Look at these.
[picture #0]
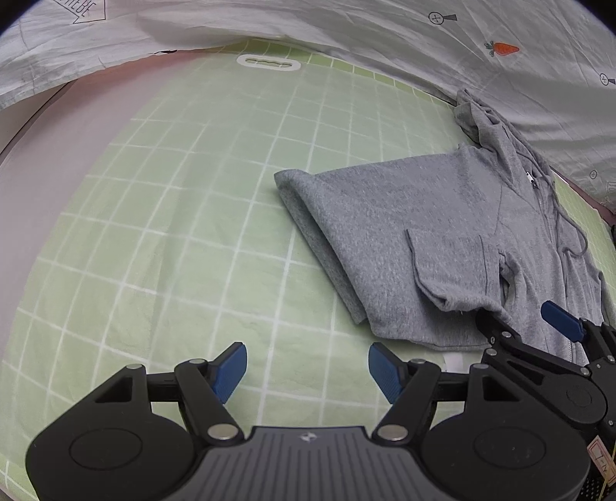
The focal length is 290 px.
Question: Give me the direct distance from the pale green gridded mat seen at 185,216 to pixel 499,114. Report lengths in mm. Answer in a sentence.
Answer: Measured in 3D, the distance from the pale green gridded mat seen at 185,216 to pixel 499,114 is 602 mm.

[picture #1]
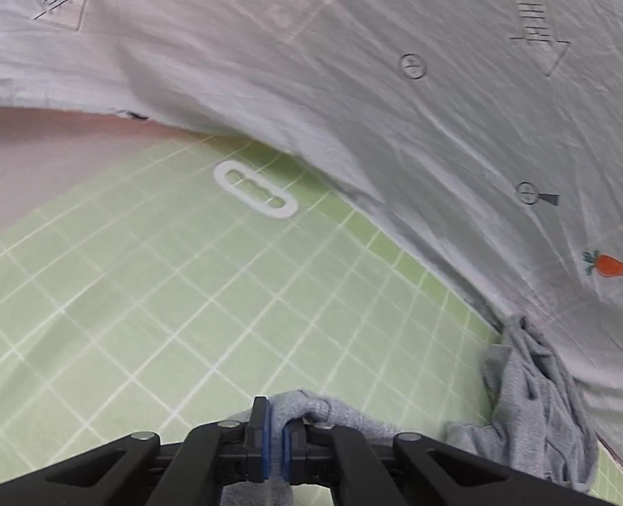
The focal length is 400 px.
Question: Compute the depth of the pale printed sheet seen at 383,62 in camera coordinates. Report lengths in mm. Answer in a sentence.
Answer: The range from the camera to the pale printed sheet seen at 383,62 is 390 mm.

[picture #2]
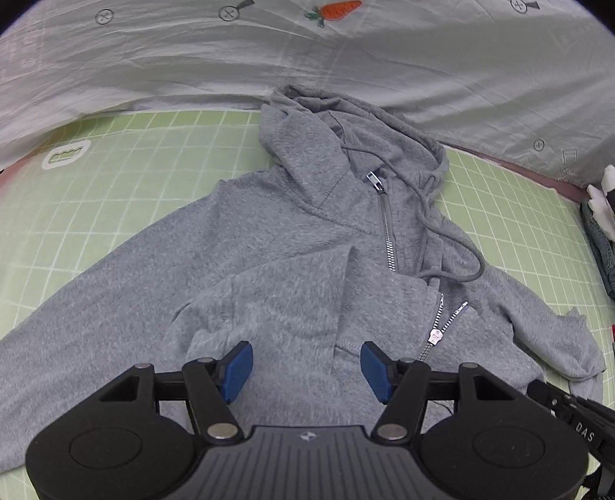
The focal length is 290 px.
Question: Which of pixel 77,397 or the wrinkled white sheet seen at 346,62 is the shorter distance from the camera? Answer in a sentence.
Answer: Checking pixel 77,397 against the wrinkled white sheet seen at 346,62, the one with less depth is pixel 77,397.

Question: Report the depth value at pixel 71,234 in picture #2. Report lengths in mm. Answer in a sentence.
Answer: The z-distance from the camera to pixel 71,234 in picture #2 is 239 mm.

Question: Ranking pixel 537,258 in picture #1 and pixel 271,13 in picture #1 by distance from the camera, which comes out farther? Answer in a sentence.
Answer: Looking at pixel 537,258 in picture #1 and pixel 271,13 in picture #1, the one further back is pixel 537,258 in picture #1.

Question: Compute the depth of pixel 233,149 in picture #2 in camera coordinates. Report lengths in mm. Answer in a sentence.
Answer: Measured from the camera, pixel 233,149 in picture #2 is 325 mm away.

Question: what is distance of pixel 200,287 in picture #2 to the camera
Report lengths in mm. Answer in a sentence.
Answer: Measured from the camera, pixel 200,287 in picture #2 is 231 mm away.

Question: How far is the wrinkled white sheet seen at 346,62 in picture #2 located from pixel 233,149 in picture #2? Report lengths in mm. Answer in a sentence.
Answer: The wrinkled white sheet seen at 346,62 in picture #2 and pixel 233,149 in picture #2 are 215 mm apart.

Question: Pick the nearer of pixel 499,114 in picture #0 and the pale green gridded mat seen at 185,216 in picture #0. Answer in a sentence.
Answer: Comparing pixel 499,114 in picture #0 and the pale green gridded mat seen at 185,216 in picture #0, the smaller distance from the camera belongs to the pale green gridded mat seen at 185,216 in picture #0.

